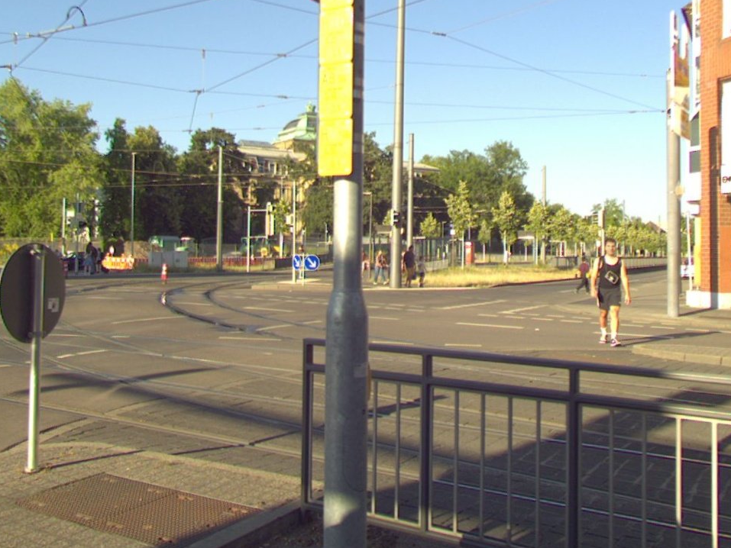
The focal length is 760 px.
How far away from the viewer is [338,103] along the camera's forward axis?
274 cm

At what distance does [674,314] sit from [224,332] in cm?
1199

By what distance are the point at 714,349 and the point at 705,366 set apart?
1.61 meters

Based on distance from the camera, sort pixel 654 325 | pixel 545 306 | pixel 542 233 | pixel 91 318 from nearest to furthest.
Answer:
pixel 91 318 → pixel 654 325 → pixel 545 306 → pixel 542 233

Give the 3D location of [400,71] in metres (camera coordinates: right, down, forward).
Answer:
(1.47, -8.25, 31.35)

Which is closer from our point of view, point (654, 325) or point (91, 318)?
point (91, 318)

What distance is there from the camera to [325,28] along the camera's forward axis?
2.74 meters

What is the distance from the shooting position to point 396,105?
1232 inches

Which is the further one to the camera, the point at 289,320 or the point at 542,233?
the point at 542,233

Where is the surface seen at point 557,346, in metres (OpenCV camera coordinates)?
(3.15, 1.14, 12.70)

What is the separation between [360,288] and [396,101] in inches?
309

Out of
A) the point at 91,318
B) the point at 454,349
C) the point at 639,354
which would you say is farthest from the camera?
the point at 91,318

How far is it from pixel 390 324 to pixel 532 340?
366 centimetres

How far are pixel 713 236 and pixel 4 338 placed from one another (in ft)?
125

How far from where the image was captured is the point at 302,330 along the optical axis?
1463 centimetres

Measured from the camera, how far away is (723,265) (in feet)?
136

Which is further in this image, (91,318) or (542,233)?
(542,233)

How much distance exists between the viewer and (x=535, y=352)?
11.7 meters

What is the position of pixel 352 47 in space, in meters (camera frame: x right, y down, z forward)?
(-0.05, -0.79, 2.68)

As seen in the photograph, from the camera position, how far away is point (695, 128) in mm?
41729

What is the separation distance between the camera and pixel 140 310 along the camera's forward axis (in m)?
18.9

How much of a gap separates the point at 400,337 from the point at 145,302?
35.5 feet

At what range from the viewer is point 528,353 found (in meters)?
11.5
